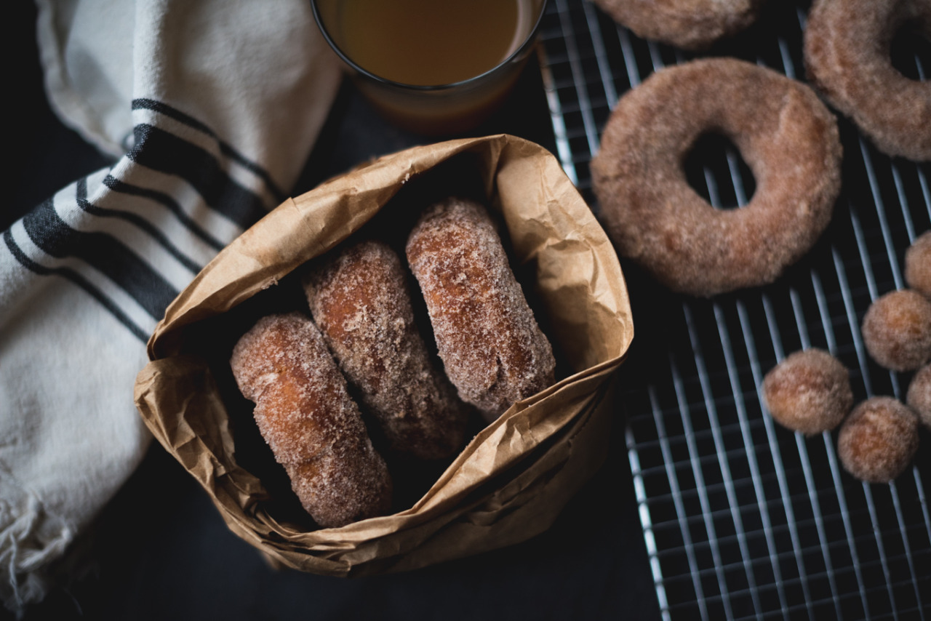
Judging by eye, the spot at pixel (x=516, y=15) is 10.6 inches from the camera.
The brown paper bag near (x=496, y=455) is at a depth of 9.0 inches.
The distance between the lens and the round doughnut hole ball near (x=808, y=392) is 10.5 inches.
Along the camera's viewing axis, the cinnamon sugar doughnut near (x=677, y=208) is 10.7 inches out.
In camera coordinates, the sugar-coated doughnut stick near (x=478, y=307) has a depth of 9.0 inches.
